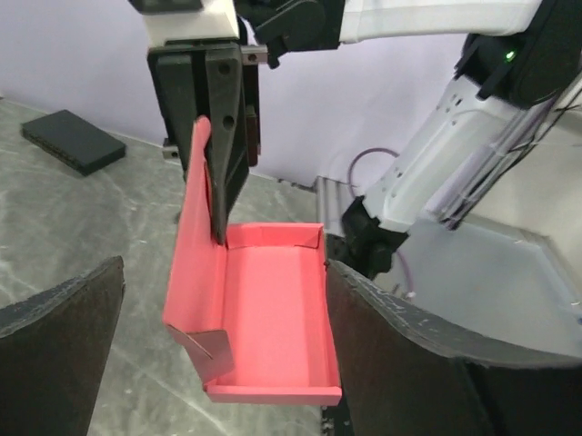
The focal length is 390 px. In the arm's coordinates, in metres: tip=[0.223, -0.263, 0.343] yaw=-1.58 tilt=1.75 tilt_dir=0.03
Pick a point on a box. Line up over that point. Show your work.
Box: pixel (244, 315)
Spot straight below the gripper: (203, 337)
Error right in the picture ≈ 0.034 m
Error up in the picture ≈ 0.068 m
Picture right, in the arm's axes = (cos(yaw), sin(yaw)) = (cos(-1.58), sin(-1.58)) = (-0.009, -1.000)
Picture up, in the arm's axes = (-sin(yaw), cos(yaw)) = (1.000, -0.009)
Move = error right × picture right + error up × picture up = 0.034 × (-0.009, -1.000) + 0.068 × (1.000, -0.009) = (0.068, -0.035) m
New position = tip + move = (0.223, -0.263) + (0.068, -0.035) = (0.291, -0.298) m
Length of the move = √(0.068² + (-0.035)²) = 0.076 m
Lined up to begin with (within 0.02 m)? 0.076 ≥ 0.02, so no
